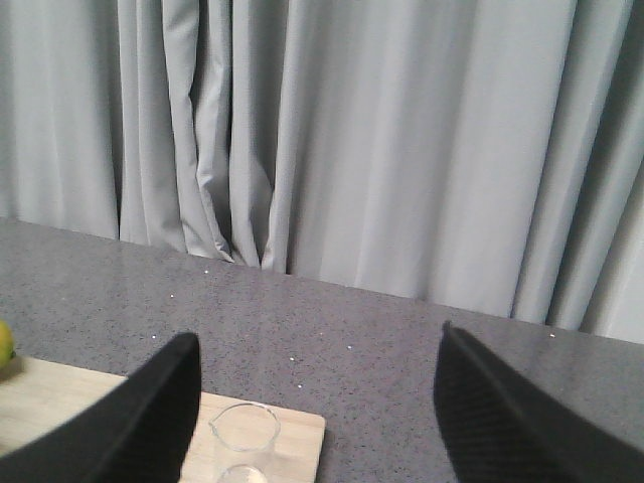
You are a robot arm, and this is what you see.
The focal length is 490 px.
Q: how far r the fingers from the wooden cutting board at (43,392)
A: About 43.1 centimeters straight-line.
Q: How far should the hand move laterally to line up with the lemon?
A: Approximately 28.5 centimeters left.
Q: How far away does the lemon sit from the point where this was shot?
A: Maybe 45.0 centimeters.
